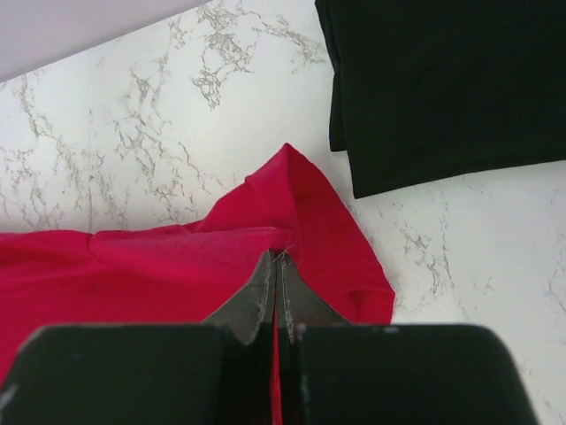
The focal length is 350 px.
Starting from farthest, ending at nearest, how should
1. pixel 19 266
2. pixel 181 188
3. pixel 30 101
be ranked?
pixel 30 101 → pixel 181 188 → pixel 19 266

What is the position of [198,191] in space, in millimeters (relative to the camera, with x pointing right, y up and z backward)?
(-78, 21, -327)

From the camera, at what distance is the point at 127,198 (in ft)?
1.139

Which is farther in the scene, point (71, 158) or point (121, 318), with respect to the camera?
point (71, 158)

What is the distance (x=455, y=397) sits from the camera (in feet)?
0.097

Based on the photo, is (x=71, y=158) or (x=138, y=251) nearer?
(x=138, y=251)

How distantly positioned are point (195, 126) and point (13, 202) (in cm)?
23.3

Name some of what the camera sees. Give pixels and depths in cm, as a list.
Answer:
- red shirt (256, 239): 19.5 cm
- red cloth (353, 266): 25.9 cm

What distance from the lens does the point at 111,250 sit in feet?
0.777

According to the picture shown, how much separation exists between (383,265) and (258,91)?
201 millimetres

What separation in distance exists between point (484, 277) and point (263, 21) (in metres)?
0.316

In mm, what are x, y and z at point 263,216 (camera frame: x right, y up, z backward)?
(-10, -2, -205)

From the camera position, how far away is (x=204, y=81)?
0.358 meters

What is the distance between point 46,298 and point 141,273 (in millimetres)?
102

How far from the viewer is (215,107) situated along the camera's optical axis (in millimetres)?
346

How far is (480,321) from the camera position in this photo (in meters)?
0.240

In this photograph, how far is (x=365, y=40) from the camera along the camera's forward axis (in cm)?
29.7

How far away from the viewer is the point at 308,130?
313 mm
